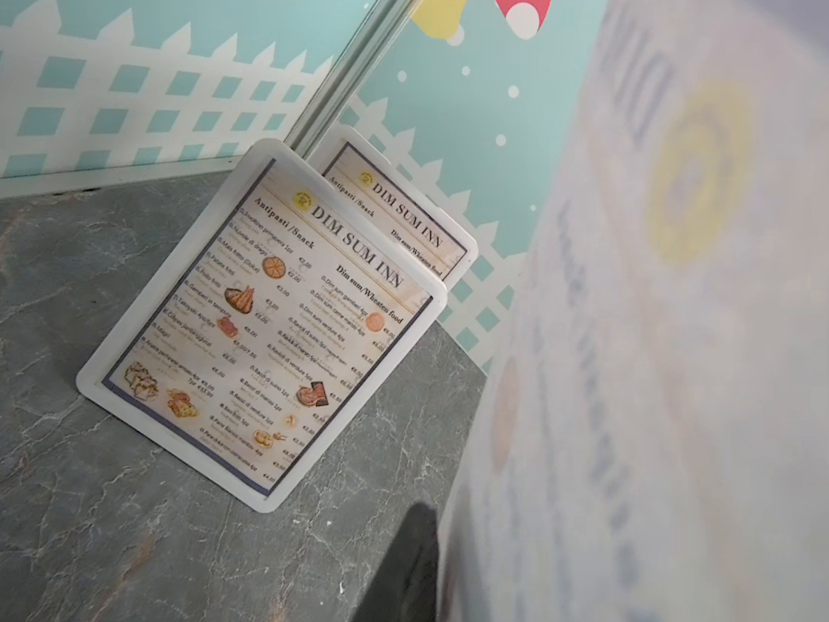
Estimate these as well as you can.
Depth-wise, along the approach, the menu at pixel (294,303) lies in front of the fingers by two hundred forty-one millimetres.
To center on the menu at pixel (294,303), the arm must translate left.
